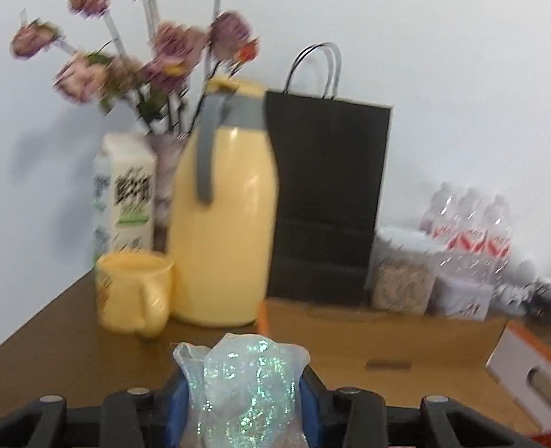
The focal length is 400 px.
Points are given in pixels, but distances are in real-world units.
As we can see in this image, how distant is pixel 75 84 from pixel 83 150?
27.5 cm

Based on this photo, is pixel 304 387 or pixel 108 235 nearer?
pixel 304 387

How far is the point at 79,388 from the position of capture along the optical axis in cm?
32.0

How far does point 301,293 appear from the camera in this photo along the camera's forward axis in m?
0.647

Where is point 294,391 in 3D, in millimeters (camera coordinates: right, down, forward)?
(7, 54, 124)

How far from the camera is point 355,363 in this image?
1.444ft

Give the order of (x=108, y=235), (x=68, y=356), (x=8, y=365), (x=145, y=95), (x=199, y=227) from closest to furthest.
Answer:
(x=8, y=365) < (x=68, y=356) < (x=199, y=227) < (x=108, y=235) < (x=145, y=95)

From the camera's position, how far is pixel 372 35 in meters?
0.691

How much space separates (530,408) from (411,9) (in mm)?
703

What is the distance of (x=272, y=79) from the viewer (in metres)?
0.702

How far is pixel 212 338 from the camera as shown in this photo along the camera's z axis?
18.35 inches

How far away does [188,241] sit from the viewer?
0.489m

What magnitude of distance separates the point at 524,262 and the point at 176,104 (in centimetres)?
71.3

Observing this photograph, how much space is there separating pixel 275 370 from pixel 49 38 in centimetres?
61.3

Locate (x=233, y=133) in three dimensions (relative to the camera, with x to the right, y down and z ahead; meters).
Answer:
(-0.050, -0.111, 0.483)

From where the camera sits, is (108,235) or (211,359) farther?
(108,235)

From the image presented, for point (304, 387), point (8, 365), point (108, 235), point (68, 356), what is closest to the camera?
point (304, 387)

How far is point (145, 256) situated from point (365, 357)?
30.3cm

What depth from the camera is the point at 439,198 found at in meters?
0.732

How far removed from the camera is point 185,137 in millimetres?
585

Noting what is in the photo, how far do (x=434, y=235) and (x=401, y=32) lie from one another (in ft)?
1.288

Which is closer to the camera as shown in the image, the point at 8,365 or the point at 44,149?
the point at 8,365

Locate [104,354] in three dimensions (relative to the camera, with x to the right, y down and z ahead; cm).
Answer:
(-18.4, 13.8, 39.1)
